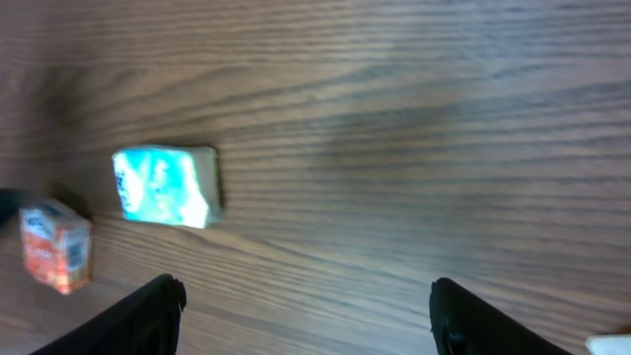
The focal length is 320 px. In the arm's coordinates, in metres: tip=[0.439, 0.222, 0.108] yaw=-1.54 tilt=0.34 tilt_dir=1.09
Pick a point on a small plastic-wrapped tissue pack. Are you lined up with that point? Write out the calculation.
Small plastic-wrapped tissue pack: at (168, 183)
Spot straight below the gripper: (368, 187)
Gap right in the image ≈ -0.129 m
Gap up in the image ≈ -0.002 m
Image right, in the arm's axes = (cos(yaw), sin(yaw)) = (cos(-1.54), sin(-1.54)) = (0.031, -1.000)
Image up, in the arm's axes = (-sin(yaw), cos(yaw)) = (1.000, 0.031)
Move = gap right × image right + gap up × image up = -0.129 × (0.031, -1.000) + (-0.002) × (1.000, 0.031) = (-0.006, 0.129) m
Goal = tip + move = (0.439, 0.222) + (-0.006, 0.129) = (0.433, 0.351) m
Distance to move = √((-0.006)² + 0.129²) = 0.129 m
Lined up (within 0.02 m)? 0.129 ≥ 0.02, so no
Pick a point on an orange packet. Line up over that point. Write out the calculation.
Orange packet: at (55, 230)
Spot straight below the gripper: (368, 187)
Gap right in the image ≈ -0.260 m
Gap up in the image ≈ -0.056 m
Image right, in the arm's axes = (cos(yaw), sin(yaw)) = (cos(-1.54), sin(-1.54)) = (0.031, -1.000)
Image up, in the arm's axes = (-sin(yaw), cos(yaw)) = (1.000, 0.031)
Move = gap right × image right + gap up × image up = -0.260 × (0.031, -1.000) + (-0.056) × (1.000, 0.031) = (-0.064, 0.258) m
Goal = tip + move = (0.439, 0.222) + (-0.064, 0.258) = (0.375, 0.480) m
Distance to move = √((-0.064)² + 0.258²) = 0.266 m
Lined up before moving (within 0.02 m)? 0.266 ≥ 0.02, so no
